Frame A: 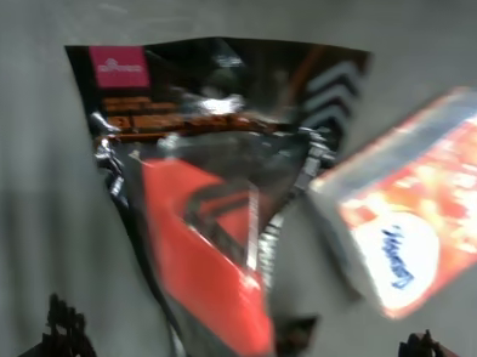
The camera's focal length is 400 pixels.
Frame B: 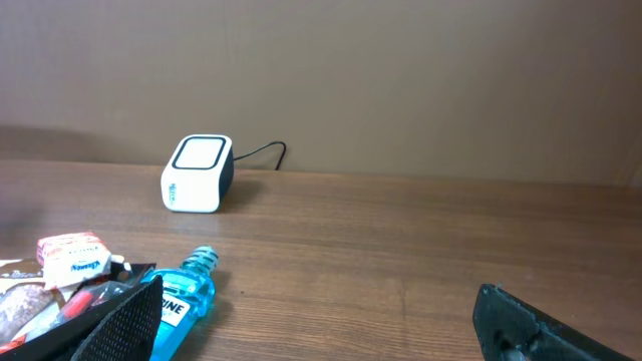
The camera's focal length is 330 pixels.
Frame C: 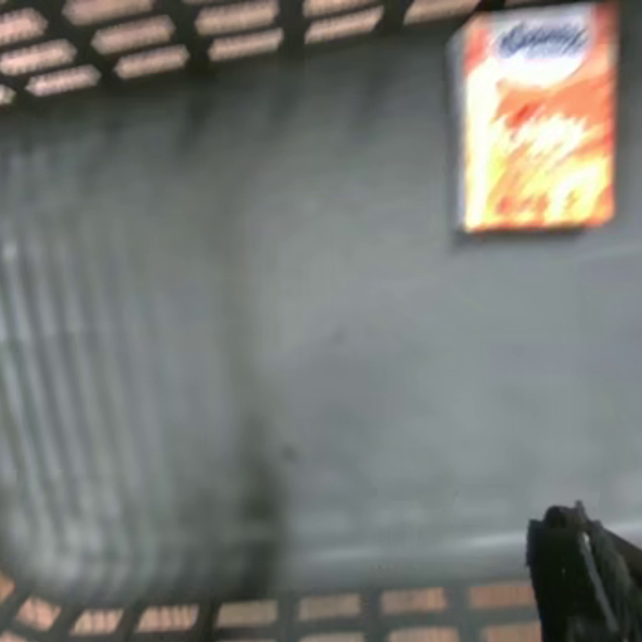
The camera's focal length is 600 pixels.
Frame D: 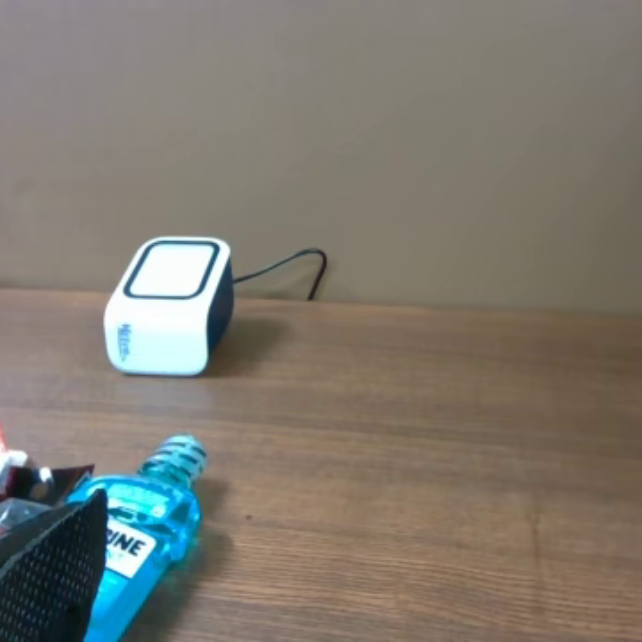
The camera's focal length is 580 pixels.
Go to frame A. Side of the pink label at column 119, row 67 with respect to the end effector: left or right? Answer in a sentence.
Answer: To line up with the pink label at column 119, row 67, the gripper must shift left.
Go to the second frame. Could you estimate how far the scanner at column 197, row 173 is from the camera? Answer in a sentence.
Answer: The distance between the lens and the scanner at column 197, row 173 is 18.9 inches.
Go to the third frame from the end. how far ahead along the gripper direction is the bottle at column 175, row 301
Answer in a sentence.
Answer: Moving straight along its axis, the tool tip reaches the level of the bottle at column 175, row 301 after 5.8 inches.
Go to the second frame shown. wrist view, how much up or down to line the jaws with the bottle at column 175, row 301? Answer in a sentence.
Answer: Seen from the wrist camera, the bottle at column 175, row 301 sits off the gripper axis vertically, at 5.9 inches down.
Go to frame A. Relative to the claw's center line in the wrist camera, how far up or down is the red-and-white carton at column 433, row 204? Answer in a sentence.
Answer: For the arm to point straight at the red-and-white carton at column 433, row 204, its up/down shift in the gripper's own frame is 0.7 inches up.
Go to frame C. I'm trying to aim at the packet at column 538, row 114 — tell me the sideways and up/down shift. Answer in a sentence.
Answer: To face the packet at column 538, row 114 head-on, the hand should translate 4.0 inches to the right and 1.9 inches up.
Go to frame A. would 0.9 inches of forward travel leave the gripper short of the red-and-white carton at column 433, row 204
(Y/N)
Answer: Y
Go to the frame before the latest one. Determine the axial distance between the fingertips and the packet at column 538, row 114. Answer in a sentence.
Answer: The along-axis distance from the fingertips to the packet at column 538, row 114 works out to 6.0 inches.
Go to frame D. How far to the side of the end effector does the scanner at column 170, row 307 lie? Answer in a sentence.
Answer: The off-center distance of the scanner at column 170, row 307 from the gripper centerline is 7.1 inches to the left.
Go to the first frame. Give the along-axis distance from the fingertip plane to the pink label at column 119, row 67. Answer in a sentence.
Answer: For the fingertips to be even with the pink label at column 119, row 67, the arm must advance 2.3 inches.
